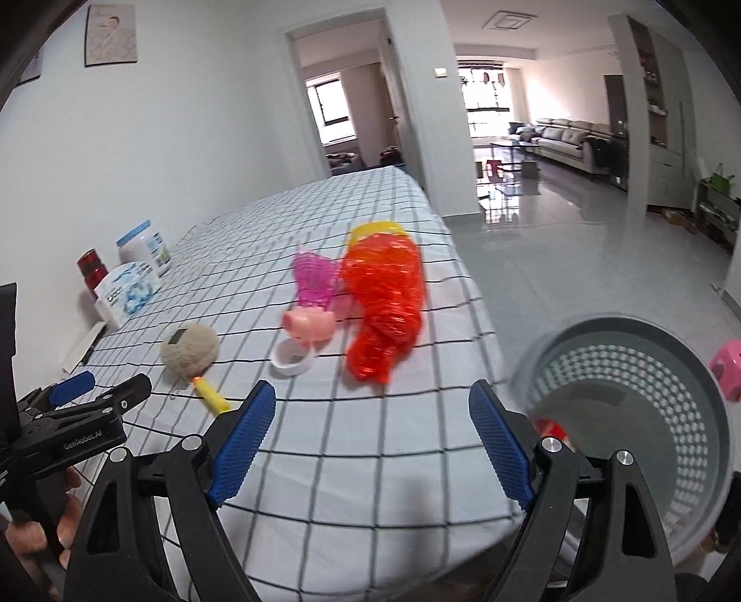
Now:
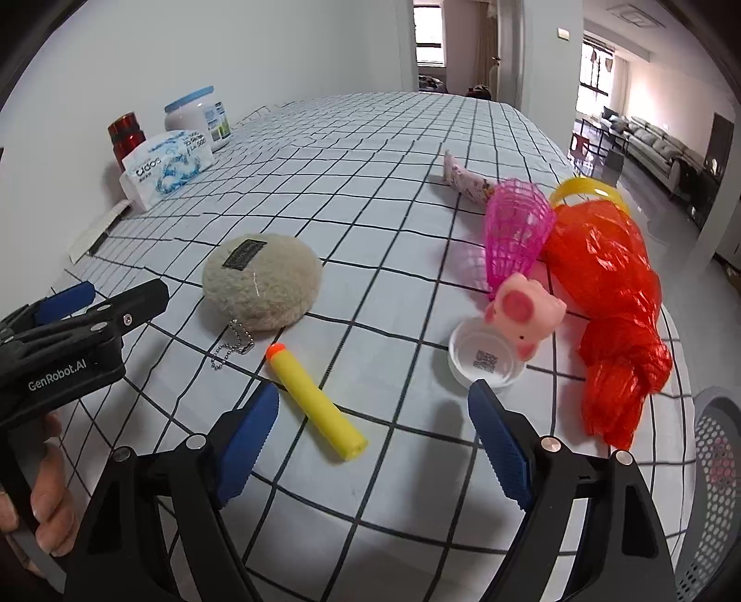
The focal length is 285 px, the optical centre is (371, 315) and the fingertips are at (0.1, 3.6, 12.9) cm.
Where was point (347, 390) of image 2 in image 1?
[229, 390]
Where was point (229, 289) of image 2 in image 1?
[171, 353]
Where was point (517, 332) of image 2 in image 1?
[294, 336]
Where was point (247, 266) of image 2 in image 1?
[178, 341]
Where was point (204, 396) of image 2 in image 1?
[167, 414]
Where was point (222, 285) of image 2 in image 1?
[168, 352]
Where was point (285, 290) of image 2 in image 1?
[196, 348]
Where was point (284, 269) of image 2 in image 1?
[195, 339]
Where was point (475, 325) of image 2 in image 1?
[288, 343]
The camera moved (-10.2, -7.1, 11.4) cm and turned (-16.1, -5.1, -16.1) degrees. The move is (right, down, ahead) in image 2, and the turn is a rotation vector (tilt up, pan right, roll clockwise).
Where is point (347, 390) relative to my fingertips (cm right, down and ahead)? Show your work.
Match in image 1: (229, 390)
Lens distortion: large, but it has little effect on this depth
Without the rotation = (229, 390) rotated by (16.1, 5.1, 16.1) degrees = (258, 272)
Disparity in y = 272 − 390 = -118 px
Pixels from centre = 272 − 315 = -43 px
Depth = (focal length × move down − pixels from centre × move ahead) ÷ disparity = (285 × (-7.1) − (-43) × 11.4) ÷ (-118) = (-2023.5 − (-490.2)) ÷ (-118) = -1533.3 ÷ (-118) = 13.0 cm
Right of the camera = (x − centre x) × depth ÷ focal length = (347 − 371) × 13.0 ÷ 285 = -1.1 cm
Down from the camera = (y − centre y) × depth ÷ focal length = (390 − 315) × 13.0 ÷ 285 = 3.4 cm
From the fingertips = (right, down, depth) − fingertips = (-1.1, 3.4, 13.0) − (0.1, 3.6, 12.9) = (-1.2, -0.2, 0.1) cm
Between the fingers? yes
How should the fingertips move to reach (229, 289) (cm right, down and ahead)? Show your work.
Match in image 1: (171, 353)
Lens distortion: large, but it has little effect on this depth
Without the rotation = (171, 353) rotated by (16.1, 5.1, 16.1) degrees = (210, 221)
Disparity in y = 221 − 289 = -68 px
Pixels from centre = 221 − 315 = -94 px
Depth = (focal length × move down − pixels from centre × move ahead) ÷ disparity = (285 × (-7.1) − (-94) × 11.4) ÷ (-68) = (-2023.5 − (-1071.6)) ÷ (-68) = -951.9 ÷ (-68) = 14.0 cm
Right of the camera ≈ -7.7 cm
Down from the camera ≈ -1.4 cm
From the fingertips = (right, down, depth) − fingertips = (-7.7, -1.4, 14.0) − (0.1, 3.6, 12.9) = (-7.8, -5.0, 1.1) cm
Between the fingers? no
